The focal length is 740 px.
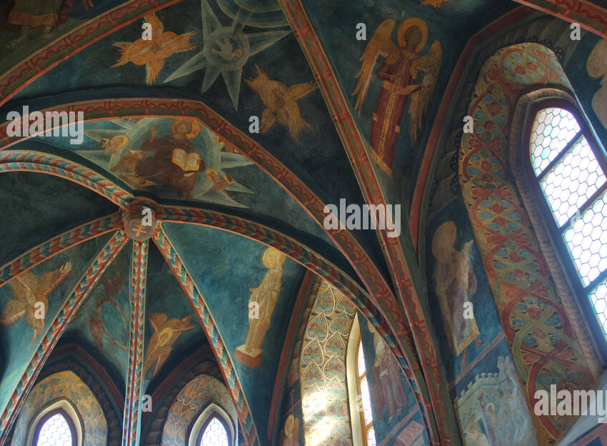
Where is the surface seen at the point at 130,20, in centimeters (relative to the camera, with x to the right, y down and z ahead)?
(-225, -264, 995)

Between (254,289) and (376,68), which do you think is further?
(254,289)

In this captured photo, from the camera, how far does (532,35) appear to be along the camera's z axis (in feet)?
31.4

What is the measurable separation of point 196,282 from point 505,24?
7621 millimetres

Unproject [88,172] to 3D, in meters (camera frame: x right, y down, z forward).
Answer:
(-3.51, -0.82, 12.42)

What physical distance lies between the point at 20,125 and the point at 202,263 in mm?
5105

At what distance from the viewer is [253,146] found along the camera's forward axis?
1187 cm

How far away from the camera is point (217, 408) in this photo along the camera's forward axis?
16212 millimetres

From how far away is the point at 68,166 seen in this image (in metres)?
12.2

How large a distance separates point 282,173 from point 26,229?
4.74 meters

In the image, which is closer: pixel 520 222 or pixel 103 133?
pixel 520 222

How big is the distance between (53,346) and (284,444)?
4.87m

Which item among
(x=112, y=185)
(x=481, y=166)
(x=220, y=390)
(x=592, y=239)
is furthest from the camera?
(x=220, y=390)

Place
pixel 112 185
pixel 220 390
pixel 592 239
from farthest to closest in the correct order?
pixel 220 390 → pixel 112 185 → pixel 592 239

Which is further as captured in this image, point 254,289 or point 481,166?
point 254,289

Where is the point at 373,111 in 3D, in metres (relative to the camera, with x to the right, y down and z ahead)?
(1.05, -1.66, 11.04)

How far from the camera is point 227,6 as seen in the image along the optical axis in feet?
35.0

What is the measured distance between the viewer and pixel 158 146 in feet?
40.9

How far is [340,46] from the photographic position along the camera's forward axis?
35.2ft

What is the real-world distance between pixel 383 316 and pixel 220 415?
6.65m

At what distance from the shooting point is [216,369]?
650 inches

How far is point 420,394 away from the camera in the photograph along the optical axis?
1016 centimetres

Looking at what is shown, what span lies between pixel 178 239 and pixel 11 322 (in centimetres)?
373
